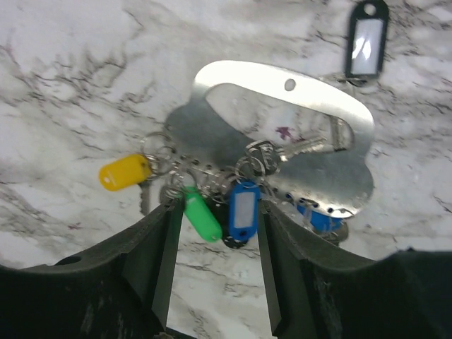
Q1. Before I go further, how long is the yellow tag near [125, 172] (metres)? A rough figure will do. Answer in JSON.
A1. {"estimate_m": 0.04}

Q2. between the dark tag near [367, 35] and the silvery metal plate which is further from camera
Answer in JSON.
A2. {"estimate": "silvery metal plate"}

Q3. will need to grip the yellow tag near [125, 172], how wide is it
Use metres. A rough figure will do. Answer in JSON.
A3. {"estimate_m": 0.02}

